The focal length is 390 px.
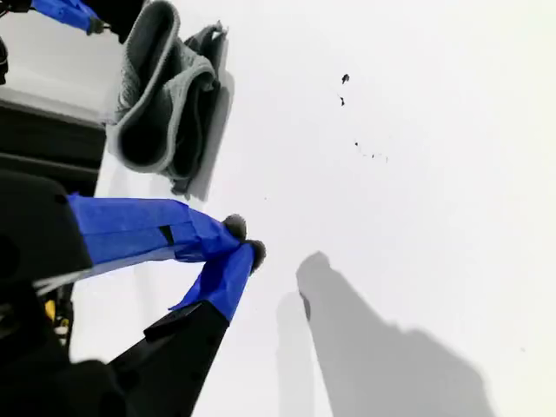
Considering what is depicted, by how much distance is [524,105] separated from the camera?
3.74 inches

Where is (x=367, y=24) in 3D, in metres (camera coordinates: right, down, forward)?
(0.030, -0.065, 0.140)

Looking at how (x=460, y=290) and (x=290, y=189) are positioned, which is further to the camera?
(x=290, y=189)

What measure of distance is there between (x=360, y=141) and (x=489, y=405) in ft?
0.28

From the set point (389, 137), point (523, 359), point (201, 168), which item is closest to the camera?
point (523, 359)

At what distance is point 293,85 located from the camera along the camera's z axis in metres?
0.17

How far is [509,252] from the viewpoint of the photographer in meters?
0.09

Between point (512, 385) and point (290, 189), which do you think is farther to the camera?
point (290, 189)

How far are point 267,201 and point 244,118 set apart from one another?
53 mm

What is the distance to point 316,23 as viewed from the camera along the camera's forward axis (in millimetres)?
164

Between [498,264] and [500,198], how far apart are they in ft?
0.05

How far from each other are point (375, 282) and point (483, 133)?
0.05 metres

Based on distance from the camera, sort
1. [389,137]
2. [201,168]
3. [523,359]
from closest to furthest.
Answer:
1. [523,359]
2. [389,137]
3. [201,168]

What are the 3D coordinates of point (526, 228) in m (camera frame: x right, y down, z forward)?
(0.056, 0.005, 0.091)

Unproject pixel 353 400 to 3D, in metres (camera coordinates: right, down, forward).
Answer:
(0.022, 0.060, 0.122)

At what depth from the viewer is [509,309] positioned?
9.1 cm

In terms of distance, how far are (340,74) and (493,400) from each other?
0.375 ft

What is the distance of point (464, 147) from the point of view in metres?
0.11

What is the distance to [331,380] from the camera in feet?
0.43

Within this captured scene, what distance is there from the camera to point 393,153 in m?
0.12

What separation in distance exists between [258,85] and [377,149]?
90 mm

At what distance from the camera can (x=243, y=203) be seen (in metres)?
0.20
